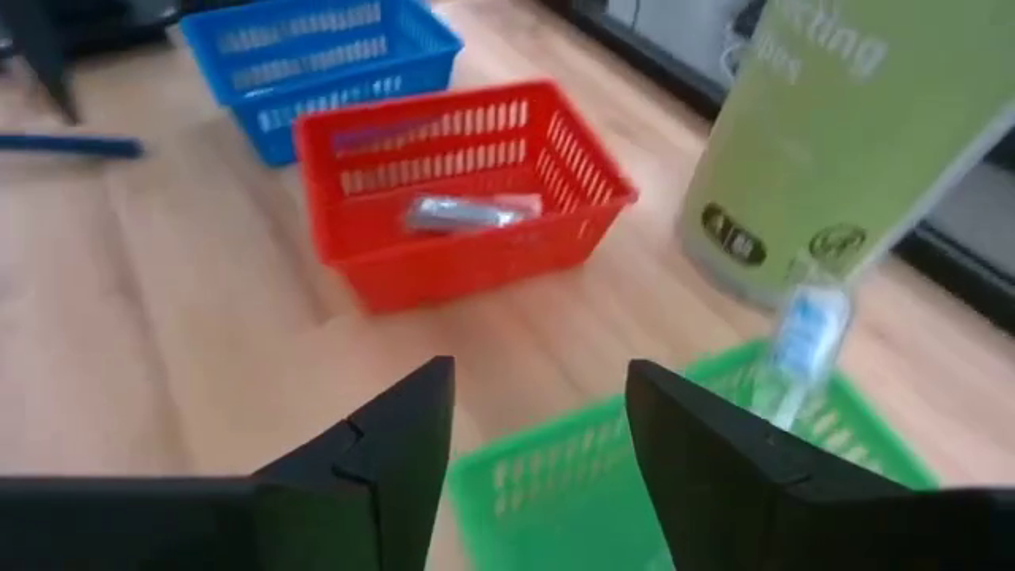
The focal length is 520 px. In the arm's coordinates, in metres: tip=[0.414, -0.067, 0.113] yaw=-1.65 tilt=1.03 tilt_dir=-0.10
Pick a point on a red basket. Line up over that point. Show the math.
Red basket: pixel (484, 141)
Going straight down, the gripper lands at: (520, 525)
Error right in the image ≈ -0.019 m
Error up in the image ≈ 0.217 m
Image right, in the arm's axes = (cos(yaw), sin(yaw)) = (cos(-1.65), sin(-1.65)) = (-0.079, -0.997)
Image up, in the arm's axes = (-sin(yaw), cos(yaw)) = (0.997, -0.079)
Move = error right × image right + error up × image up = -0.019 × (-0.079, -0.997) + 0.217 × (0.997, -0.079) = (0.218, 0.002) m
Goal = tip + move = (0.414, -0.067) + (0.218, 0.002) = (0.632, -0.065) m
Distance to move = √(0.218² + 0.002²) = 0.218 m
Already lined up (within 0.02 m)? 0.218 ≥ 0.02, so no
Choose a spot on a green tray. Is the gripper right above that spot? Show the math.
Green tray: pixel (547, 489)
Going straight down, the gripper lands at: (520, 525)
Error right in the image ≈ 0.011 m
Error up in the image ≈ 0.013 m
Image right, in the arm's axes = (cos(yaw), sin(yaw)) = (cos(-1.65), sin(-1.65)) = (-0.079, -0.997)
Image up, in the arm's axes = (-sin(yaw), cos(yaw)) = (0.997, -0.079)
Move = error right × image right + error up × image up = 0.011 × (-0.079, -0.997) + 0.013 × (0.997, -0.079) = (0.012, -0.012) m
Goal = tip + move = (0.414, -0.067) + (0.012, -0.012) = (0.426, -0.079) m
Distance to move = √(0.012² + (-0.012)²) = 0.017 m
Lined up (within 0.02 m)? 0.017 < 0.02, so yes
